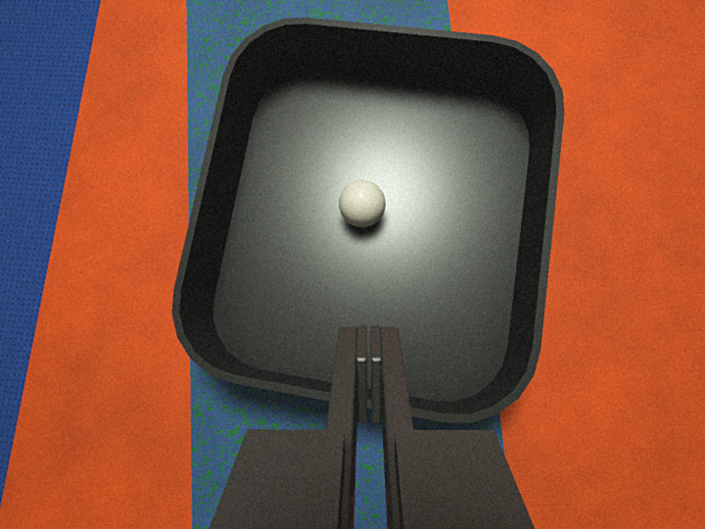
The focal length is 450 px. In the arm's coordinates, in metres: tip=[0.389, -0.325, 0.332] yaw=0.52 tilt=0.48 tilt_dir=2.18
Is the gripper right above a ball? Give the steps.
Ball: at (361, 203)
Going straight down, the gripper lands at: (381, 344)
Gap right in the picture ~ -0.015 m
Gap up in the picture ~ 0.112 m
Picture right, in the arm's axes = (cos(yaw), sin(yaw)) = (cos(0.52), sin(0.52)) = (0.868, 0.497)
Picture up, in the arm's axes = (-sin(yaw), cos(yaw)) = (-0.497, 0.868)
Move = gap right * picture right + gap up * picture up = -0.015 * (0.868, 0.497) + 0.112 * (-0.497, 0.868) = (-0.069, 0.090) m
New position = tip + move = (0.389, -0.325) + (-0.069, 0.090) = (0.320, -0.235) m
Length of the move = sqrt((-0.069)**2 + 0.090**2) = 0.113 m
Lined up (within 0.02 m)? 0.113 >= 0.02, so no
